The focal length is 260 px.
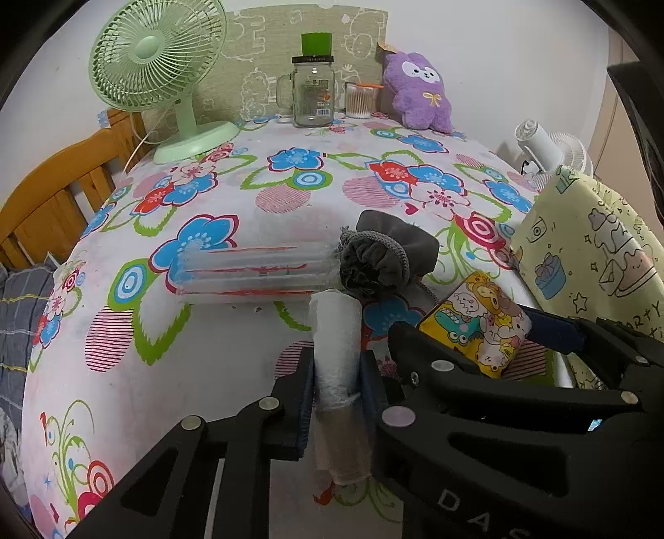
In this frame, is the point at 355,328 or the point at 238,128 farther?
the point at 238,128

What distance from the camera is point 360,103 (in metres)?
0.42

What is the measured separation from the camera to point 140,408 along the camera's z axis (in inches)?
4.13

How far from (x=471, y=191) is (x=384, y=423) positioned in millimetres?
293

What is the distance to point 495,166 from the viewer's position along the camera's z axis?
331 millimetres

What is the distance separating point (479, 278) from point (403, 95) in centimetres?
45.7

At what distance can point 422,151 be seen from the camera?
328 mm

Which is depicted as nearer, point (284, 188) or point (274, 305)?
point (274, 305)

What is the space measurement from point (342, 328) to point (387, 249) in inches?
1.92

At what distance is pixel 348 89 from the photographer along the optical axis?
0.40 meters

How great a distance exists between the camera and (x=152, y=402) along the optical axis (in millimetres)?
109

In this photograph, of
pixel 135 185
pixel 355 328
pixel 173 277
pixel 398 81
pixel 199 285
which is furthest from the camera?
pixel 398 81

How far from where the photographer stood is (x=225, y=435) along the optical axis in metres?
0.07

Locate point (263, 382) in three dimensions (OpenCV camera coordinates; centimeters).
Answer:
(-3.7, 4.8, 12.3)

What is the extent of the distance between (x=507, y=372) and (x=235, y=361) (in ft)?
0.53

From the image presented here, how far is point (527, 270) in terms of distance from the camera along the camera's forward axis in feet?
0.53

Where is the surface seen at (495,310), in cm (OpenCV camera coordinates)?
(8.6, 1.1, 11.7)
